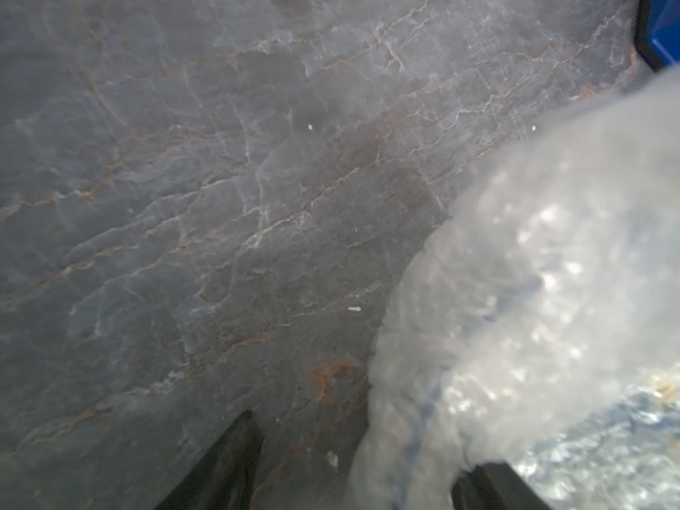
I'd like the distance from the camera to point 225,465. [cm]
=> 7.2cm
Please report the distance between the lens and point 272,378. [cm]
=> 10.1cm
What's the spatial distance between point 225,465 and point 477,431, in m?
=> 0.069m
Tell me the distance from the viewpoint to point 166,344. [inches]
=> 3.6in
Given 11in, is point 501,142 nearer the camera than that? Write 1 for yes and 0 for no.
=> 1
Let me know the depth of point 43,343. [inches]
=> 3.2in
